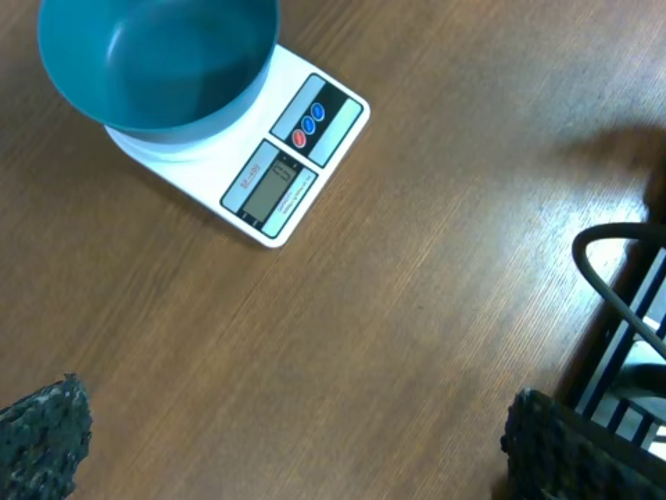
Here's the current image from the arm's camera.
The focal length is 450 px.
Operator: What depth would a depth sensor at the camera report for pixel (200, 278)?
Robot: 375 millimetres
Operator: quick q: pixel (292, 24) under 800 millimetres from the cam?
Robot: yes
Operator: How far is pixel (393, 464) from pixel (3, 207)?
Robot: 397 millimetres
